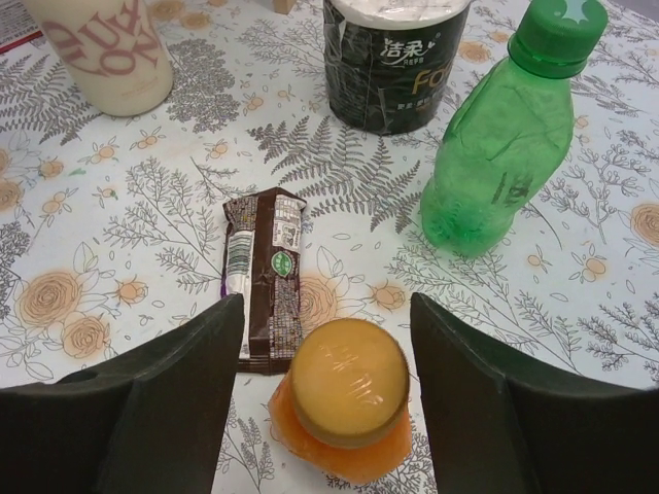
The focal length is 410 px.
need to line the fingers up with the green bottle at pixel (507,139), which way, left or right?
right

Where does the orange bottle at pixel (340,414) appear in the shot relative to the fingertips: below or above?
Below

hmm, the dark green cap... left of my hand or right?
right

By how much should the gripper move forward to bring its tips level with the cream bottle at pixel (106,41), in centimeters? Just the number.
21.9

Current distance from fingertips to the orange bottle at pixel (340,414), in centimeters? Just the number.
4.2

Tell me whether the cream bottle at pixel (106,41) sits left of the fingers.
Yep

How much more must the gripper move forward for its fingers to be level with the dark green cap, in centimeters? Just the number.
7.8

